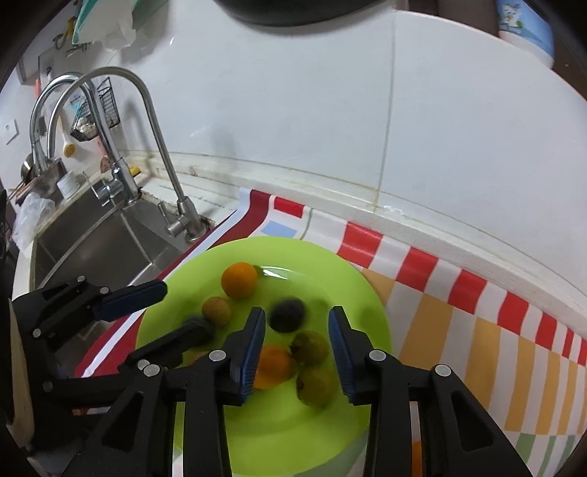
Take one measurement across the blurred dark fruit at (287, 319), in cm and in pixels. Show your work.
Real size: about 3.0 cm
Opposite edges: (287, 297), (287, 333)
Apparent size = 333 - 297 = 36 px
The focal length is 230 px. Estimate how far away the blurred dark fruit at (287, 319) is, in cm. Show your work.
Distance from the camera = focal length * real size / apparent size = 230 * 3.0 / 36 = 19.2 cm
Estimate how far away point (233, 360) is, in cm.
7.4
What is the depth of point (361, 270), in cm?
22.6
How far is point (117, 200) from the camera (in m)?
0.394
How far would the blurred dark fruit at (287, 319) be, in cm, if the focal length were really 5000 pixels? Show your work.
Distance from the camera = focal length * real size / apparent size = 5000 * 3.0 / 36 = 416.7 cm
